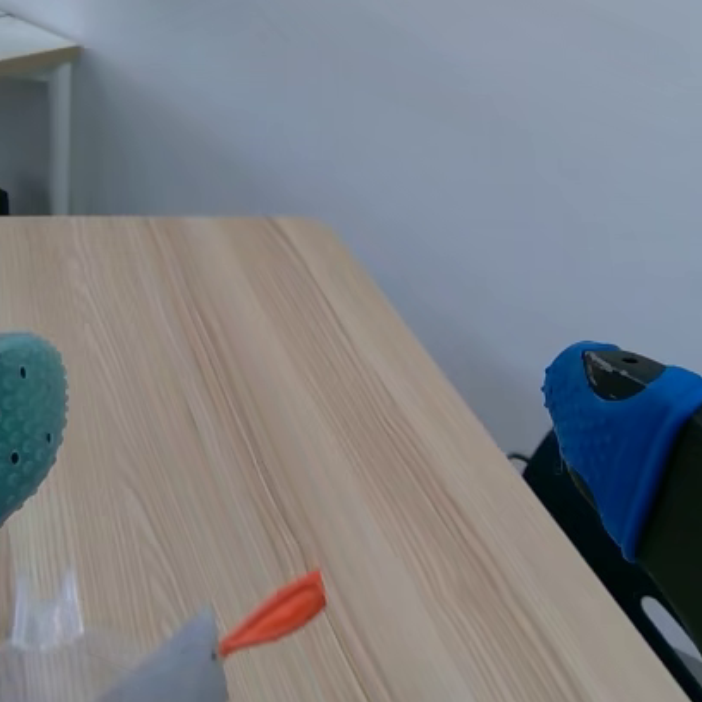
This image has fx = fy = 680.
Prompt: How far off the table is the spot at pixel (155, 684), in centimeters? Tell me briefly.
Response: It's 9.8 cm up.

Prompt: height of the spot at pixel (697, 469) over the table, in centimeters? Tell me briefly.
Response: Its height is 34.9 cm.

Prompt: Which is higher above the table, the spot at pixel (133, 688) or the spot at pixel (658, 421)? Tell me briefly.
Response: The spot at pixel (658, 421) is higher.

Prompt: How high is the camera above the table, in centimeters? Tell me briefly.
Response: The camera is at 40.3 cm.

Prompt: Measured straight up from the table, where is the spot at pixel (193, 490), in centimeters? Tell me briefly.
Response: Its height is 0.0 cm.

